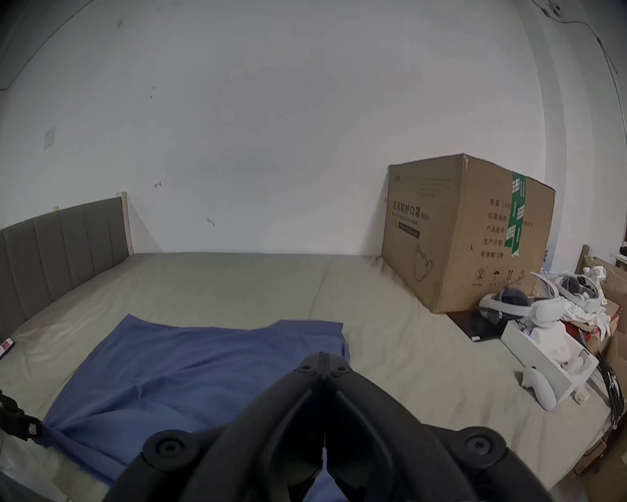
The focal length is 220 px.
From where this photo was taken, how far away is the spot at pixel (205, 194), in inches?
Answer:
42.4 inches
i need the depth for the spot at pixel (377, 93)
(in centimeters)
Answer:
95.4 centimeters
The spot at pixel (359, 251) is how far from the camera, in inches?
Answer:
47.5 inches
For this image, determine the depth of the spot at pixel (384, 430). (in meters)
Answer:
0.051 meters
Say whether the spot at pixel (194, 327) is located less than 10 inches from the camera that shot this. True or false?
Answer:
false
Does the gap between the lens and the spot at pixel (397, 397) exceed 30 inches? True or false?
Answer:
false
